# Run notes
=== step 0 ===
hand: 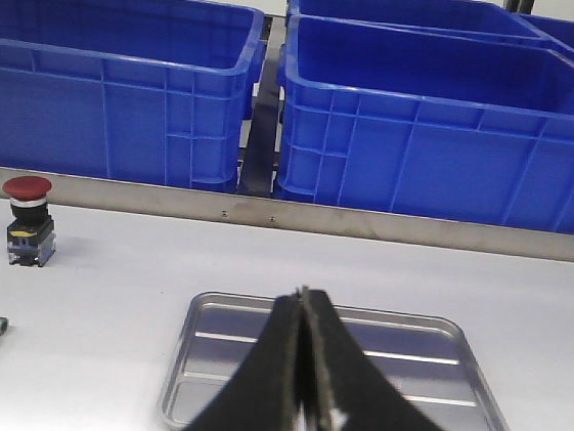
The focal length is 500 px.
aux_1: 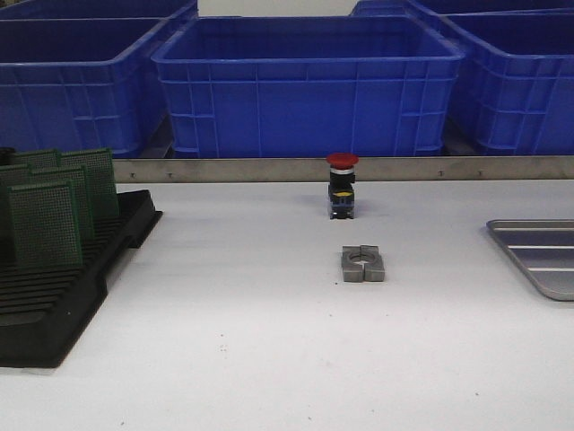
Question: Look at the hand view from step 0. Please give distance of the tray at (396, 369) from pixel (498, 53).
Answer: ~0.617 metres

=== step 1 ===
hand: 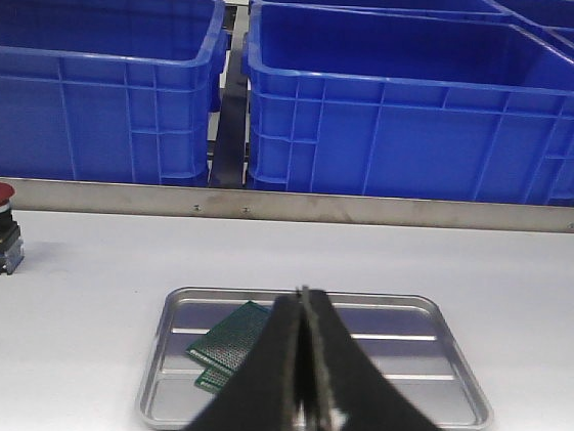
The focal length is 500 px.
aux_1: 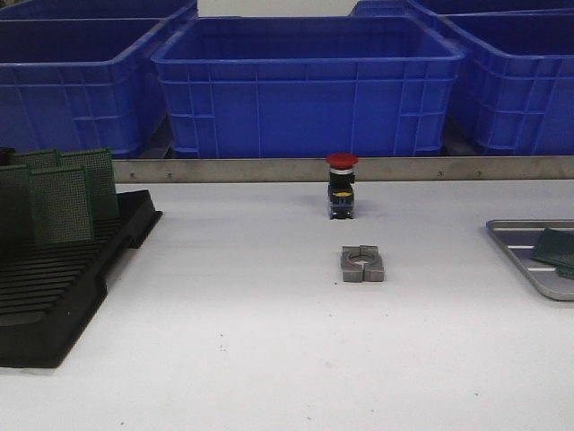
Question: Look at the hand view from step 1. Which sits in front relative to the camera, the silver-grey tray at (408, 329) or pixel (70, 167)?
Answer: Going with the silver-grey tray at (408, 329).

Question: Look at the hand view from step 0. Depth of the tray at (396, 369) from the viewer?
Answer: That's 0.405 metres.

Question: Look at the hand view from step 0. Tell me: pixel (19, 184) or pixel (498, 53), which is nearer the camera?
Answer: Pixel (19, 184), I think.

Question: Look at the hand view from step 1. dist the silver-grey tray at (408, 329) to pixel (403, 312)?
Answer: I'd say 0.023 metres.

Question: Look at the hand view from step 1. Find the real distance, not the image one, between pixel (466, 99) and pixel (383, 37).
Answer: About 0.326 metres, straight-line.

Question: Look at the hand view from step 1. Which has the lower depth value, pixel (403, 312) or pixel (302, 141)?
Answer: The nearer one is pixel (403, 312).

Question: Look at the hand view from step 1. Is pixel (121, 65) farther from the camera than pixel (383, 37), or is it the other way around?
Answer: It would be pixel (383, 37).

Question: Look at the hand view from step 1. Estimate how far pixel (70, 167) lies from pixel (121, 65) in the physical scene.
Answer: That's roughly 0.141 metres.

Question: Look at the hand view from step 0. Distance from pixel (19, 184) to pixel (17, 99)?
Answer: Close to 0.140 metres.

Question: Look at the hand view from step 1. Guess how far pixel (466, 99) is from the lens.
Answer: It's about 0.539 metres away.

